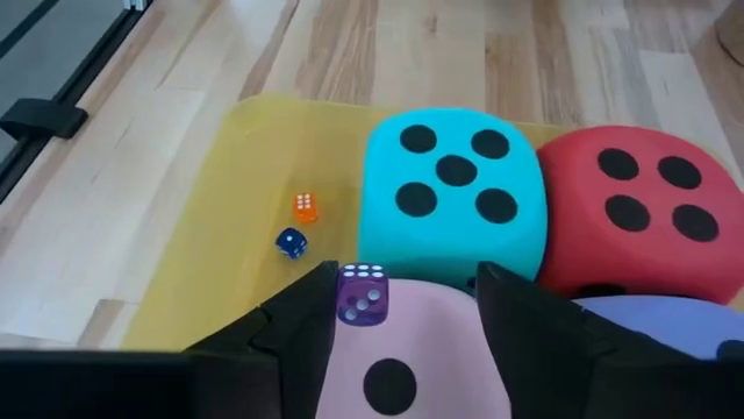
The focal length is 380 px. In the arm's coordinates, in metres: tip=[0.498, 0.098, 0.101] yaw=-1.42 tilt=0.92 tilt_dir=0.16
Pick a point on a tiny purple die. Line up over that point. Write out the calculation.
Tiny purple die: pixel (363, 277)
Spot straight below the gripper: (404, 306)
Error right in the image ~ -0.013 m
Error up in the image ~ -0.002 m
Image right, in the arm's axes = (cos(yaw), sin(yaw)) = (cos(-1.42), sin(-1.42)) = (0.150, -0.989)
Image up, in the arm's axes = (-sin(yaw), cos(yaw)) = (0.989, 0.150)
Move = error right * image right + error up * image up = -0.013 * (0.150, -0.989) + (-0.002) * (0.989, 0.150) = (-0.004, 0.013) m
Target = tip + move = (0.498, 0.098) + (-0.004, 0.013) = (0.494, 0.111) m
Length of the move = sqrt((-0.004)**2 + 0.013**2) = 0.014 m
Lined up before moving (within 0.02 m)? 0.014 < 0.02, so yes
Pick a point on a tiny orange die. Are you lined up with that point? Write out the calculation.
Tiny orange die: pixel (306, 207)
Spot straight below the gripper: (404, 306)
Error right in the image ~ -0.053 m
Error up in the image ~ 0.083 m
Image right, in the arm's axes = (cos(yaw), sin(yaw)) = (cos(-1.42), sin(-1.42)) = (0.150, -0.989)
Image up, in the arm's axes = (-sin(yaw), cos(yaw)) = (0.989, 0.150)
Move = error right * image right + error up * image up = -0.053 * (0.150, -0.989) + 0.083 * (0.989, 0.150) = (0.074, 0.065) m
Target = tip + move = (0.498, 0.098) + (0.074, 0.065) = (0.572, 0.163) m
Length of the move = sqrt(0.074**2 + 0.065**2) = 0.098 m
Lined up (within 0.02 m)? 0.098 >= 0.02, so no
